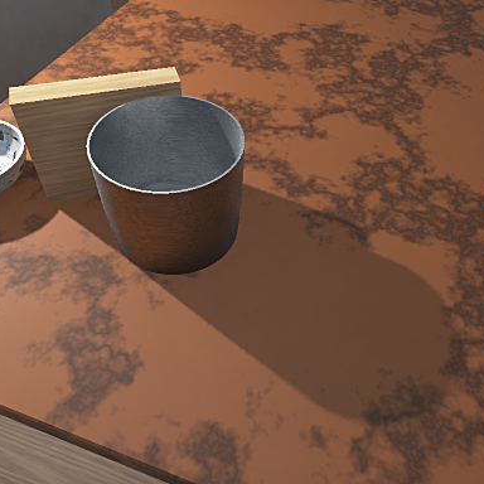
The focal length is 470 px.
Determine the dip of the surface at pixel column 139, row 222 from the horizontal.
Roughly 89°
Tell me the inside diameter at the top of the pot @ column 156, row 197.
Roughly 137 mm
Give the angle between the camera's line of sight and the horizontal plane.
Roughly 50°
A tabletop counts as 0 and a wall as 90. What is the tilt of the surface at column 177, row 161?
Roughly 87°
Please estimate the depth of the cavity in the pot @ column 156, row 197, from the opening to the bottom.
Roughly 110 mm
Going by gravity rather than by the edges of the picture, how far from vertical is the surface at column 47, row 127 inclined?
Roughly 0°
